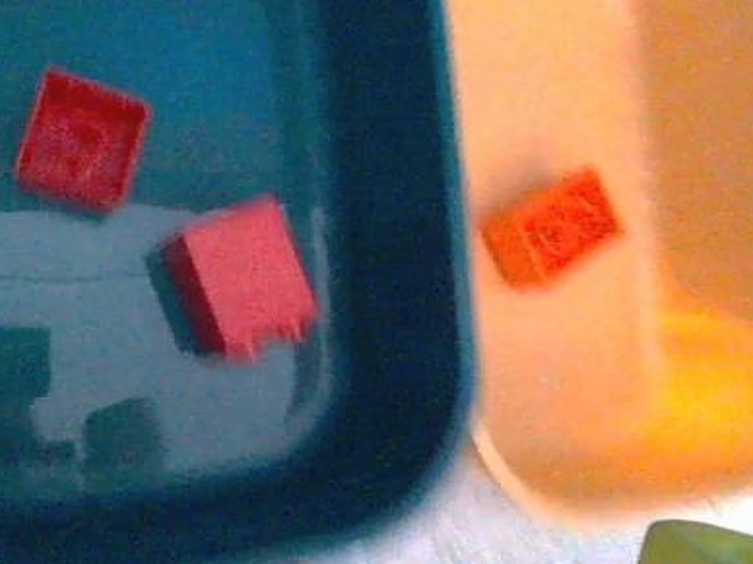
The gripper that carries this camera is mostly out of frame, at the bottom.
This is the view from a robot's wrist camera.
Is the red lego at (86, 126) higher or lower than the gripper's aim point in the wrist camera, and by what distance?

0.5 centimetres up.

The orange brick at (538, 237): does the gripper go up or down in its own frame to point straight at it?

Down.

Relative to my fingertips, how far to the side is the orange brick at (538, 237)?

8.5 centimetres right.

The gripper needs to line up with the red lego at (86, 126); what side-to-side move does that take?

7.4 centimetres left.

